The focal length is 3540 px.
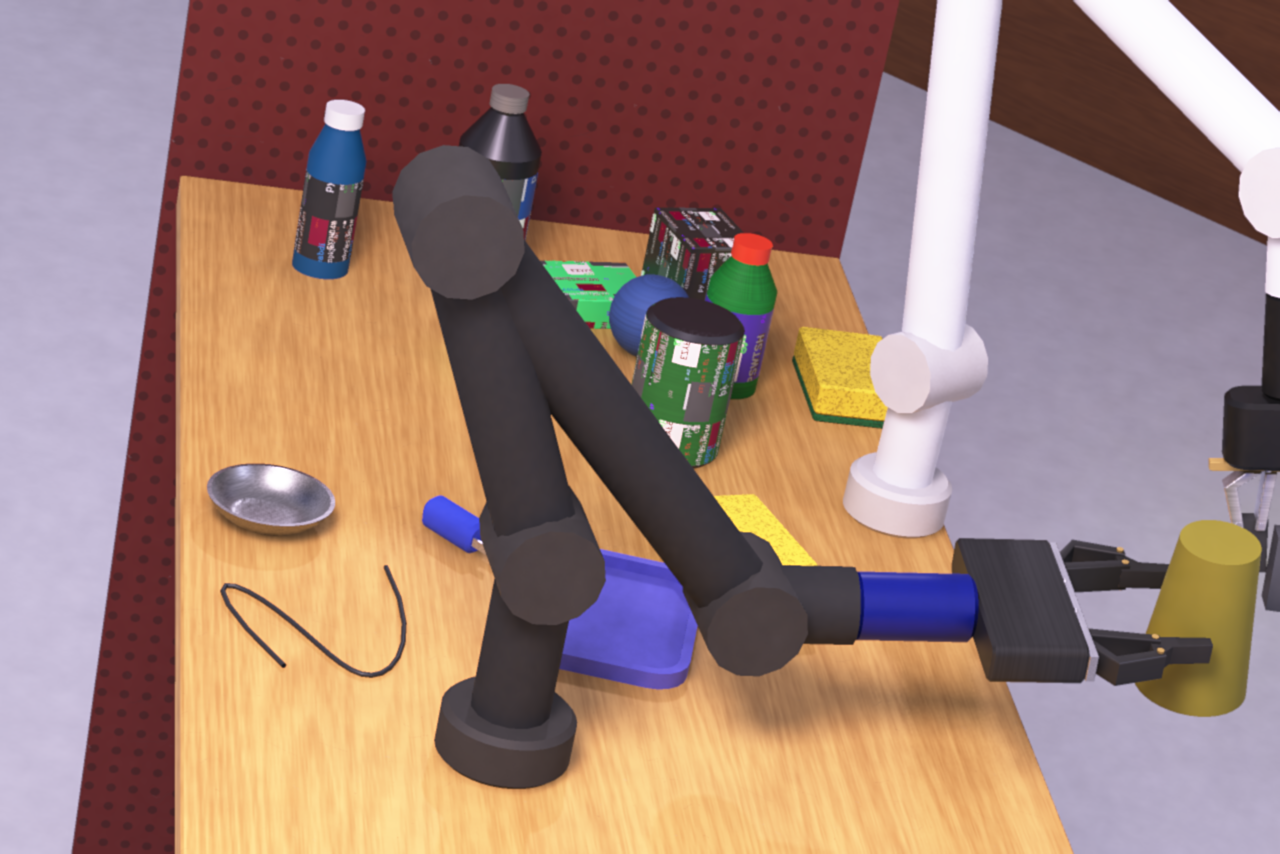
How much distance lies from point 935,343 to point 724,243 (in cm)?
31.4

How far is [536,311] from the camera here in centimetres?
206.3

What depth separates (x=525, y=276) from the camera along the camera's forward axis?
2052 millimetres

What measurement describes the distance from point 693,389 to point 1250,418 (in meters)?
0.45

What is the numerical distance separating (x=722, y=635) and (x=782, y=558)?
24.3cm

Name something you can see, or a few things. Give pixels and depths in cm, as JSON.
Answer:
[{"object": "plug", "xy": [453, 524], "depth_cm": 244.7}, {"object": "cup", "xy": [1211, 610], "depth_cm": 225.4}]

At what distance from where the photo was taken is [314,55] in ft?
9.69

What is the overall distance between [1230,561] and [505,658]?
0.47 metres

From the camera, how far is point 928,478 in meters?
2.60

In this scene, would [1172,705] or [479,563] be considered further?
[479,563]

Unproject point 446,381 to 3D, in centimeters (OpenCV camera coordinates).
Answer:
(-14.7, -3.5, 268.9)

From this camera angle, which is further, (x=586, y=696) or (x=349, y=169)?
(x=349, y=169)

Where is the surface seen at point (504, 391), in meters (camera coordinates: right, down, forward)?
(-0.079, -0.021, 2.074)

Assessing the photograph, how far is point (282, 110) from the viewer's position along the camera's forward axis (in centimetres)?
297.1

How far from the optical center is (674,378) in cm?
259.2

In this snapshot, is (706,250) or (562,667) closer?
(562,667)

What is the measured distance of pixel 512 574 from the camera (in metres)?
2.12

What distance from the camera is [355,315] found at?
2.76 m
